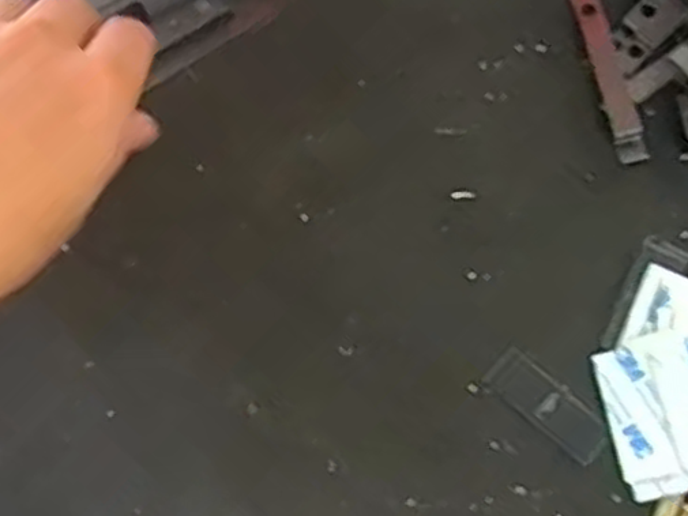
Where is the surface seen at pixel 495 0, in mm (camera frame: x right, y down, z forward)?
(73, -124, 444)

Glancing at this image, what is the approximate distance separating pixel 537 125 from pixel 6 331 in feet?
0.799

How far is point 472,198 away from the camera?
398 mm

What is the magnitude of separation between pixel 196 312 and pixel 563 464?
153mm

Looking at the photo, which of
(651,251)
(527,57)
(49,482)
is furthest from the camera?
(527,57)

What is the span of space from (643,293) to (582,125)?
0.084 metres

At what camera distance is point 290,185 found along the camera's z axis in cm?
39.4

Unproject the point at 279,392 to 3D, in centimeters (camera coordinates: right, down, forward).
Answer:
(-2.5, 5.2, 35.4)

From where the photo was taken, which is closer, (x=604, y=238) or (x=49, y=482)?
(x=49, y=482)

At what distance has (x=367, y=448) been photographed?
347 millimetres

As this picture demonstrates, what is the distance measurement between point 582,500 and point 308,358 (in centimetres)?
11.6

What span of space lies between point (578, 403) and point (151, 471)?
0.543ft

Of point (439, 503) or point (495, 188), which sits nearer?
point (439, 503)

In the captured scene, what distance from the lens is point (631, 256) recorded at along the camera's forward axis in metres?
0.388

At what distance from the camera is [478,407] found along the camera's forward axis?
14.11 inches

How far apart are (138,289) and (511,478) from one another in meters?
0.162

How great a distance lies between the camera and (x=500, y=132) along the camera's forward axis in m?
0.414

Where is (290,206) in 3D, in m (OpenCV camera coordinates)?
(-0.023, -0.022, 0.390)

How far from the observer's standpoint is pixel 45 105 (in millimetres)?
280

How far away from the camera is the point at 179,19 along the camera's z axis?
406 mm

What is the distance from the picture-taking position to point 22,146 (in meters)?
0.271

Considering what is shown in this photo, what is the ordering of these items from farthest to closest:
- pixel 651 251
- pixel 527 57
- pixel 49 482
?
pixel 527 57, pixel 651 251, pixel 49 482
